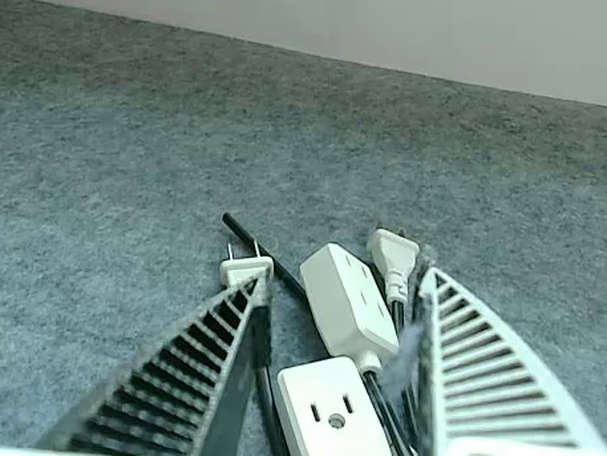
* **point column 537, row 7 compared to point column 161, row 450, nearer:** point column 161, row 450
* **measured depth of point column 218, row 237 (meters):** 0.281
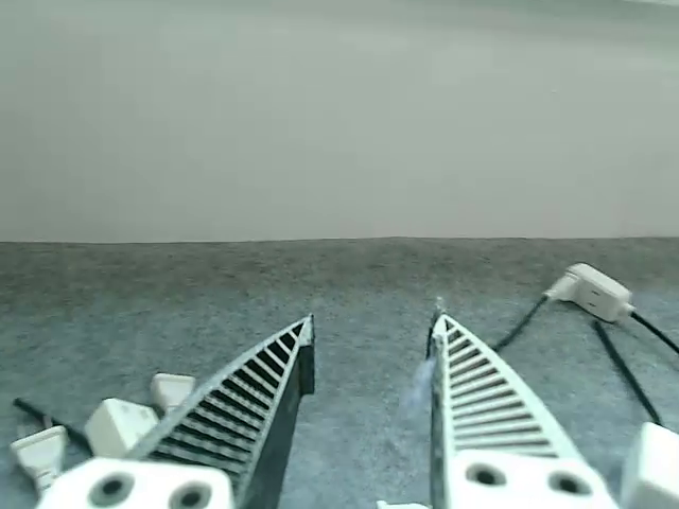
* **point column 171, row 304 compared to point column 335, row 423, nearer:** point column 335, row 423
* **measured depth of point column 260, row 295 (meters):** 0.380
